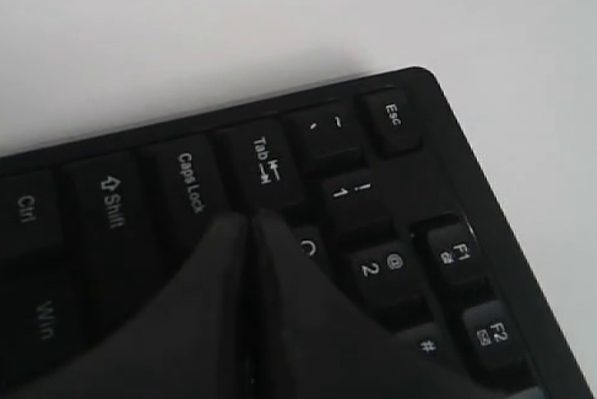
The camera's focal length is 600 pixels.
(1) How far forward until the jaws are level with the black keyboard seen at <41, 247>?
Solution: Around 0.015m.
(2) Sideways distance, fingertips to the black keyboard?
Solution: 0.045m left.
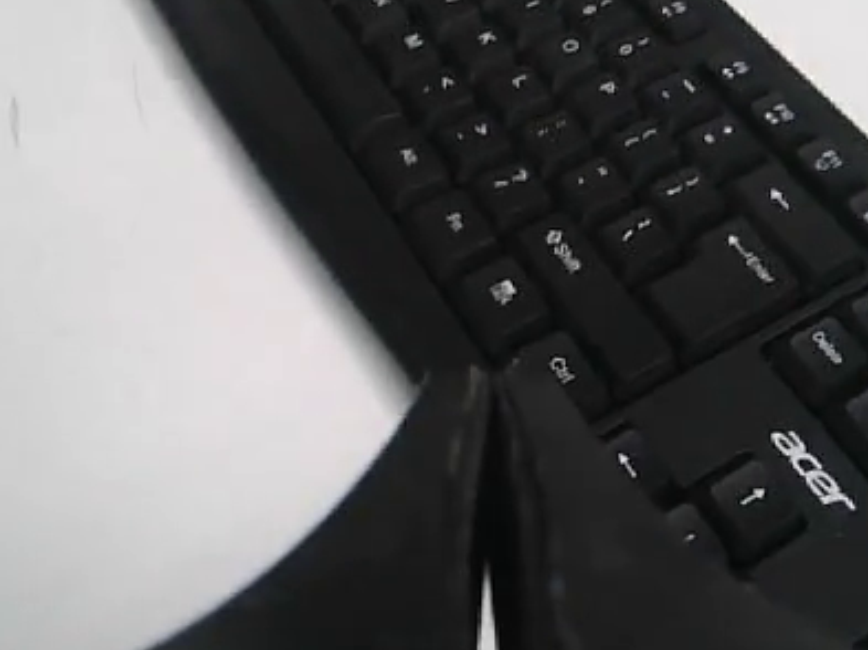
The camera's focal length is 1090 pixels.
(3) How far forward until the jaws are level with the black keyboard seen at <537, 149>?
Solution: Around 0.172m.
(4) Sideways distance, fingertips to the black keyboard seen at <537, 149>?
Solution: 0.017m right.
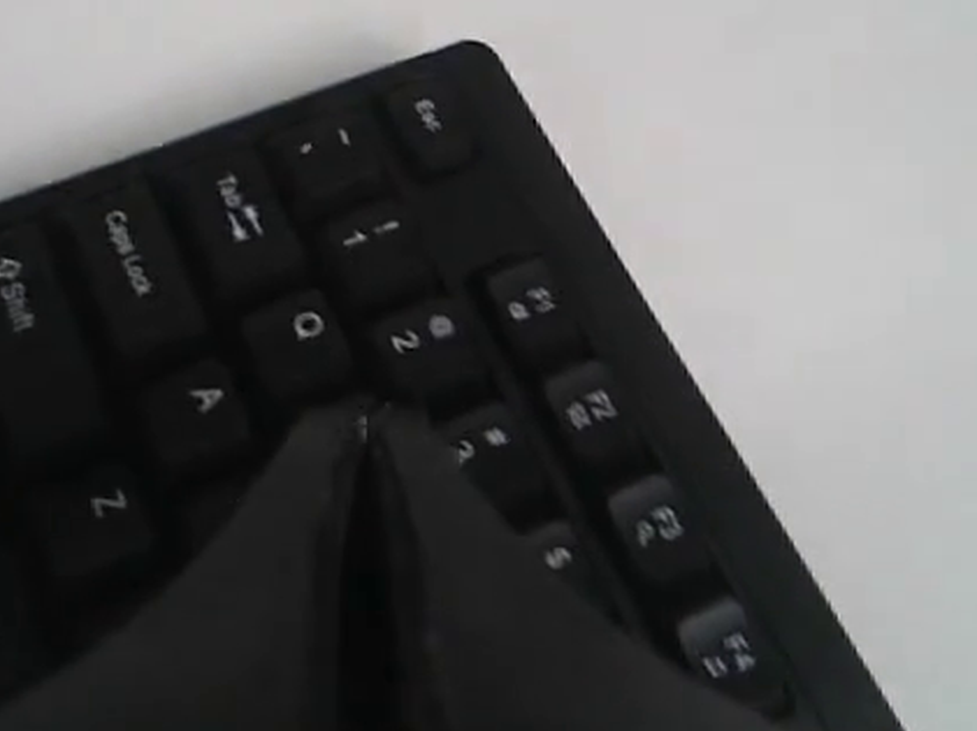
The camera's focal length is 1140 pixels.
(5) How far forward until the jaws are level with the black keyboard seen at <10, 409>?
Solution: Around 0.052m.
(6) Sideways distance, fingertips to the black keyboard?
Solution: 0.051m left.
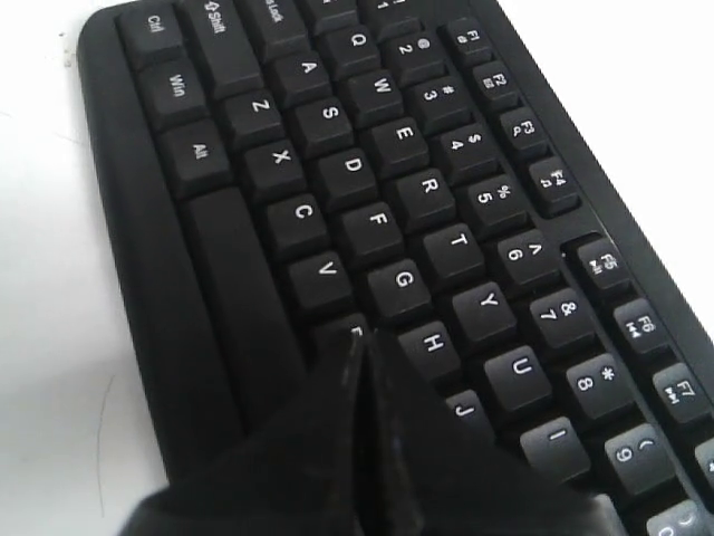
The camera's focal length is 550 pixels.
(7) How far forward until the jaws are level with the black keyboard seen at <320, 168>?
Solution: Around 0.057m.
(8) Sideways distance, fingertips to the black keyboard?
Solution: 0.011m left.
